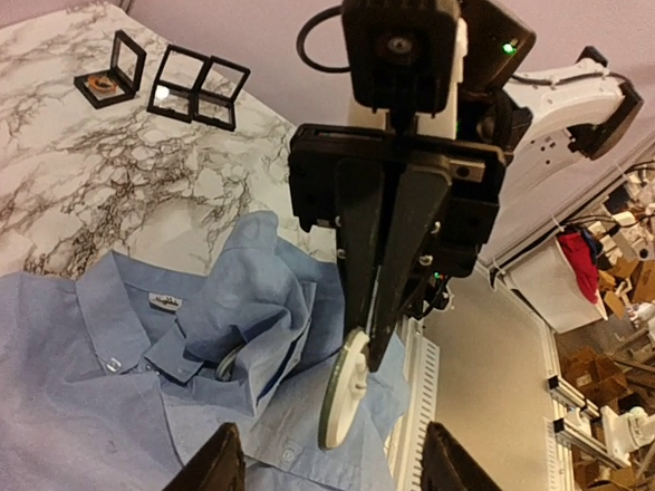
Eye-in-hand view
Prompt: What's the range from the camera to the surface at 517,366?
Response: 26.4in

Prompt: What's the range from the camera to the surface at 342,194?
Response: 5.8in

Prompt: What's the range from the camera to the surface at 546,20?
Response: 19.8in

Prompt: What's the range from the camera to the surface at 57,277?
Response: 11.3in

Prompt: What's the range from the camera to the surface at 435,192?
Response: 5.6in

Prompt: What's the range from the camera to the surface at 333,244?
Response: 21.1in

